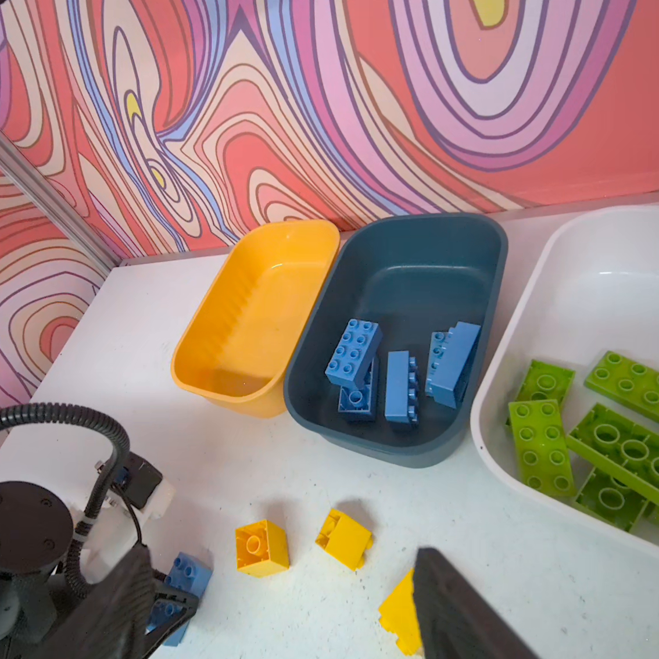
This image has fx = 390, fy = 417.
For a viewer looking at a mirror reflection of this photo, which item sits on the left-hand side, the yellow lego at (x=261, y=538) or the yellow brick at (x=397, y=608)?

The yellow brick.

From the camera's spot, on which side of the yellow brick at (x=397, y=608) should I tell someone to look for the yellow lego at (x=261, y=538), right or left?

Left.

